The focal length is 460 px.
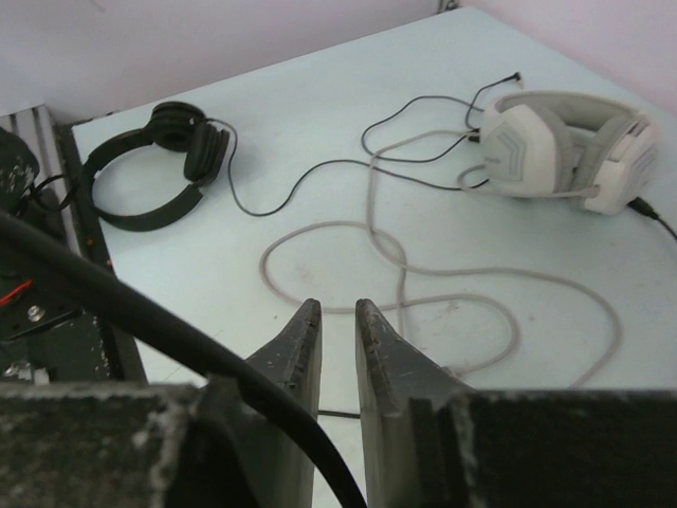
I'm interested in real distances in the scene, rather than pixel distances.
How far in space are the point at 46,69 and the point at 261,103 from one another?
30.9 centimetres

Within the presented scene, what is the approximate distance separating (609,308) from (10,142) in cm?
55.2

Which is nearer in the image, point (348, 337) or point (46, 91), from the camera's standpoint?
point (348, 337)

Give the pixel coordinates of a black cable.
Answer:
[97,290]

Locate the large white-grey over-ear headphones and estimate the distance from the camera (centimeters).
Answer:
[564,148], 42.2 centimeters

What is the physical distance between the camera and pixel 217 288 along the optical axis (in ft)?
1.46

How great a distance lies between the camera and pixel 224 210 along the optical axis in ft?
1.68

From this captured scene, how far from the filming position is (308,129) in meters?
0.60

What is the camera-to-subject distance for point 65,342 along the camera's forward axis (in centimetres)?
41.1

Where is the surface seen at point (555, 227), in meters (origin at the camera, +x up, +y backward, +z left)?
(0.029, -0.477, -0.229)

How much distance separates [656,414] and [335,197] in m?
0.49

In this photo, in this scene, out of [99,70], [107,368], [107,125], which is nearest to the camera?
[107,368]

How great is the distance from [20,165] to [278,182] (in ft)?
0.83

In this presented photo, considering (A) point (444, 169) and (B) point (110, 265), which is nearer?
(B) point (110, 265)

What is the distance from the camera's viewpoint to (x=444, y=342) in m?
0.40

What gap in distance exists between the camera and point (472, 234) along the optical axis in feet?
1.56

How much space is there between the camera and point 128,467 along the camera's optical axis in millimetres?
31

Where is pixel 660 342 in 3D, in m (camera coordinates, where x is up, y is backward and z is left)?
(-0.076, -0.390, -0.279)

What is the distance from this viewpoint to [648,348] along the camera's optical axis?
0.39 metres
